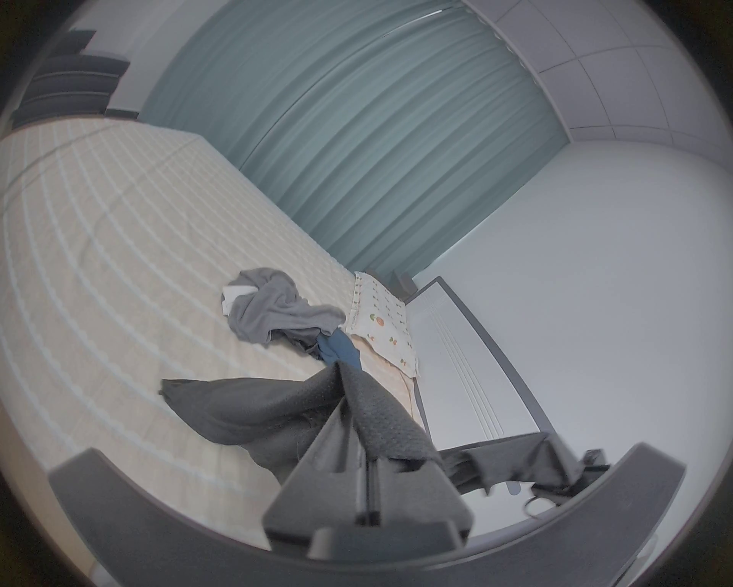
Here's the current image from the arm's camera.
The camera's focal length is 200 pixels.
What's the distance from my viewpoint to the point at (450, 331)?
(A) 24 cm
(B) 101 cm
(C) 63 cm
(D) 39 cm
B
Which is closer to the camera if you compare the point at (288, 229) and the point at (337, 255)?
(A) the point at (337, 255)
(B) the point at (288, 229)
B
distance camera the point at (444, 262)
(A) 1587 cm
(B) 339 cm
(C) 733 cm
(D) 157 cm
D
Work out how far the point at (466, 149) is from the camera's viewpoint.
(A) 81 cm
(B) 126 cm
B
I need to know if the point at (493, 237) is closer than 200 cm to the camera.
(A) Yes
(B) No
A
